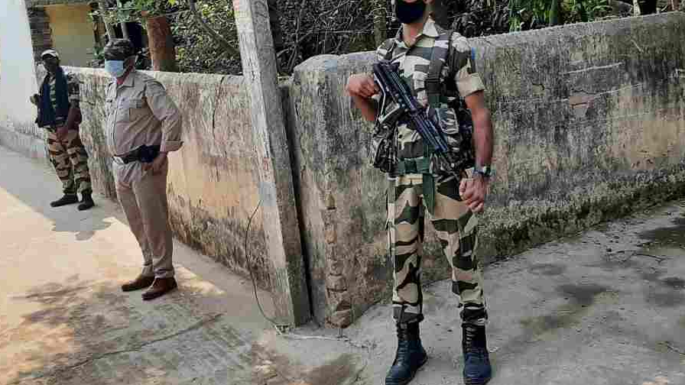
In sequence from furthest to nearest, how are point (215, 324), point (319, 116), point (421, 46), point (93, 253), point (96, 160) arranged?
1. point (96, 160)
2. point (93, 253)
3. point (215, 324)
4. point (319, 116)
5. point (421, 46)

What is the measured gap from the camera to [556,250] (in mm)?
5018

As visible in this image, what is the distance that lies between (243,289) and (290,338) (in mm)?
1043

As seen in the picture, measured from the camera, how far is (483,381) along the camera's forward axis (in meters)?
3.53

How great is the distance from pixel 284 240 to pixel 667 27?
119 inches

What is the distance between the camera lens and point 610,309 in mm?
4117

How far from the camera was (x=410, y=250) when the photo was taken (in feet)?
11.8

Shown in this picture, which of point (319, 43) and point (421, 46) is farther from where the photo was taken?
point (319, 43)

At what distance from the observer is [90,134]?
8.97m

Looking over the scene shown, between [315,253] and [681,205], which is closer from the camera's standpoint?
[315,253]

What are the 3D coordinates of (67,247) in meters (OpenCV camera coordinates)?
(-2.31, 0.46, 7.06)

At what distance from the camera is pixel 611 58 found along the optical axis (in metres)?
5.27

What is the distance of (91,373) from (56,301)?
1.43 meters

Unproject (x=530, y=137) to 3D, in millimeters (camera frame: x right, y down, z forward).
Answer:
(1101, -324, 4960)

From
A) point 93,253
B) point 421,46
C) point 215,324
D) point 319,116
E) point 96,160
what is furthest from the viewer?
point 96,160

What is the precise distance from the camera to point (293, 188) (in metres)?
4.35

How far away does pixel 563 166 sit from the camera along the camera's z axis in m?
5.13

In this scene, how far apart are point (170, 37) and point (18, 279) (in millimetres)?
2653

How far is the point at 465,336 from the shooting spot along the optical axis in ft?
11.8

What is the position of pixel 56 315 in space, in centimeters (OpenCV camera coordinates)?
(-181, 78, 533)

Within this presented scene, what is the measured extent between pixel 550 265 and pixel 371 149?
1.43m

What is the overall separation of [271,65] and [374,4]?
2.95m

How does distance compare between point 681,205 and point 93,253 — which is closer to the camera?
point 681,205
